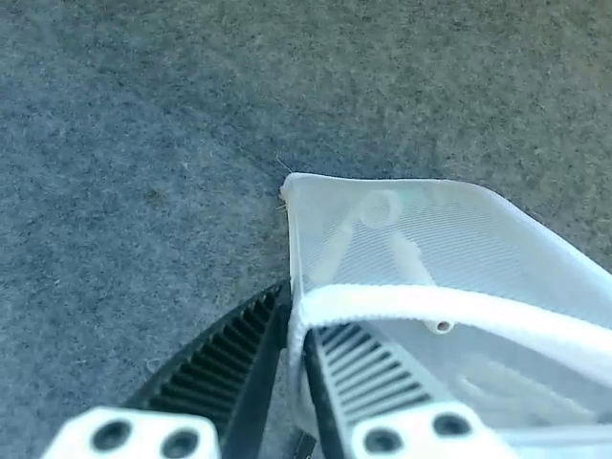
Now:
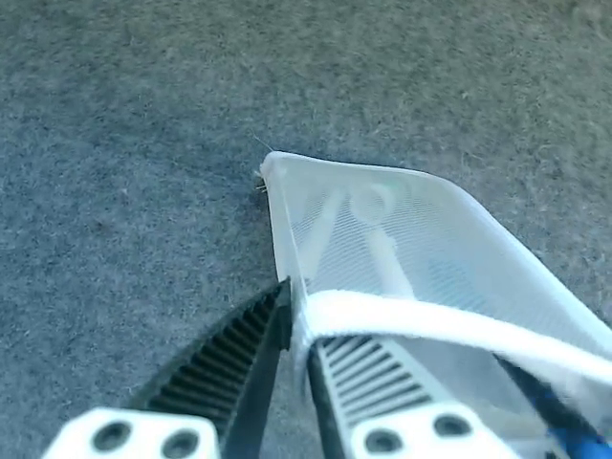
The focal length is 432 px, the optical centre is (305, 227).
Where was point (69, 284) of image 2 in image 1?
[109, 243]
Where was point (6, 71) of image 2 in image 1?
[93, 18]
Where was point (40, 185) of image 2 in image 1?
[102, 139]
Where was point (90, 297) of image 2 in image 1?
[128, 262]
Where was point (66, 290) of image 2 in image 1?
[105, 248]
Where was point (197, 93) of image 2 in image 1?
[277, 85]
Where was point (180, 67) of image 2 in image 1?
[266, 58]
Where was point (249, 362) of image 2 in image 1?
on the gripper
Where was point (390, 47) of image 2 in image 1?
[474, 86]
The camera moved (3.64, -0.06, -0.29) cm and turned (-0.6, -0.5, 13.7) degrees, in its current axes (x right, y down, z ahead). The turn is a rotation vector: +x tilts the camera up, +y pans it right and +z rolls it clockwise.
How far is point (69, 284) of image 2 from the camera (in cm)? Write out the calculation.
Same point in image 1: (109, 243)
Lens distortion: small
Without the rotation = (109, 243) rotated by (0.6, 0.5, -13.7) degrees = (122, 284)
Shift in x = 122 - 69 = 53 px
Pixels from centre = 122 - 305 = -183 px
Depth = (focal length · move right - pixels from centre · move ahead) / shift = (432 · 3.64 - (-183) · (-0.29)) / 53 = (1572.48 - 53.07) / 53 = 1519.41 / 53 = 28.7 cm
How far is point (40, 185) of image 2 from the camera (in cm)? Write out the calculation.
Same point in image 1: (102, 139)
Lens distortion: small
Without the rotation = (102, 139) rotated by (0.6, 0.5, -13.7) degrees = (91, 185)
Shift in x = 91 - 40 = 51 px
Pixels from centre = 91 - 305 = -214 px
Depth = (focal length · move right - pixels from centre · move ahead) / shift = (432 · 3.64 - (-214) · (-0.29)) / 51 = (1572.48 - 62.06) / 51 = 1510.42 / 51 = 29.6 cm
